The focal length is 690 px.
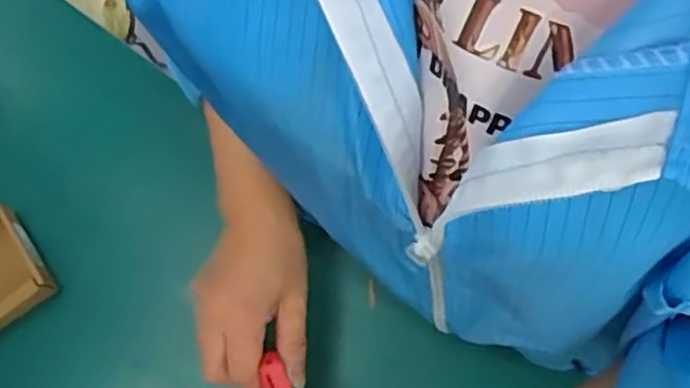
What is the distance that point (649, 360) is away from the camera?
311mm

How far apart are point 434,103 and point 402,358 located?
308mm

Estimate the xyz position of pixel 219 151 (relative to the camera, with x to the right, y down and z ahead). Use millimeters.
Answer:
(-82, -27, 450)

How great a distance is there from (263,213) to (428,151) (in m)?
0.211

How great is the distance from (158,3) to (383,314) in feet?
0.966

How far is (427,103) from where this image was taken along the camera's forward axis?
22.2 cm

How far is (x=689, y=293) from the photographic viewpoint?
0.846ft

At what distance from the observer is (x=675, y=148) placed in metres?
0.163

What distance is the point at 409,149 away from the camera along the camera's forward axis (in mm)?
230

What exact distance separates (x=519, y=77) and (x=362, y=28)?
1.86 inches

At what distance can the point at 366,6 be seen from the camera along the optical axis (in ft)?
0.663

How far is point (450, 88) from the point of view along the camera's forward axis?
0.686ft

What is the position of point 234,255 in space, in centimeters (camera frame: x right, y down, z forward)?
(-6.9, 3.9, 42.4)

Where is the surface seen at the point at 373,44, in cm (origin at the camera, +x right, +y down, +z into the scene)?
(0.8, -4.3, 20.8)

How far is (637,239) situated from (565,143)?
0.080 metres

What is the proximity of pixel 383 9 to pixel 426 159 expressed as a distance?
0.185 feet

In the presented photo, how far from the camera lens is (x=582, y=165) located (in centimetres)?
17.3

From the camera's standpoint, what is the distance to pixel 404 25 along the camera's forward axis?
20.7cm

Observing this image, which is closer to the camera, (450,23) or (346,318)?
(450,23)
